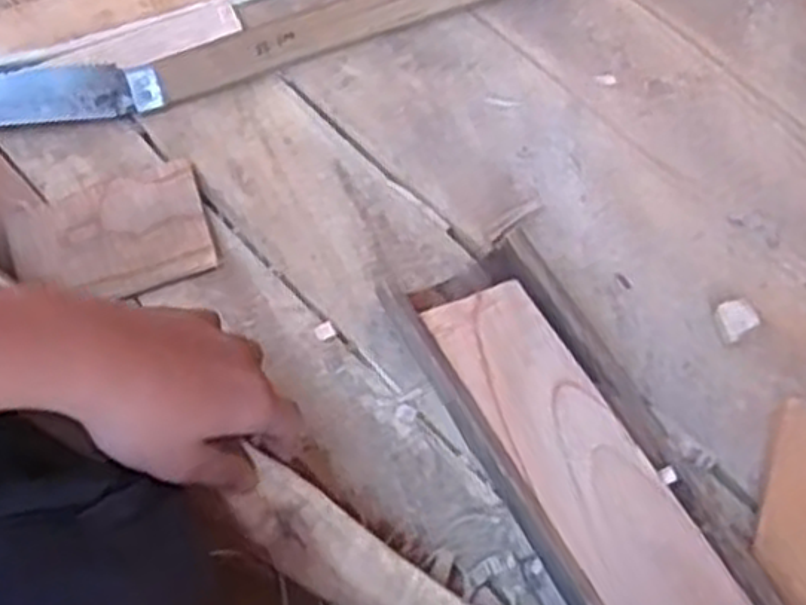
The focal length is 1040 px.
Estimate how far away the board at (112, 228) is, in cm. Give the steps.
Edges: (14, 269), (205, 213)
Physical size ≈ 12.0 cm
Apparent size = √((205 - 14)² + (269 - 213)²) = 199 px
Distance = focal length × physical size / apparent size = 1040 × 12.0 / 199 = 62.7 cm
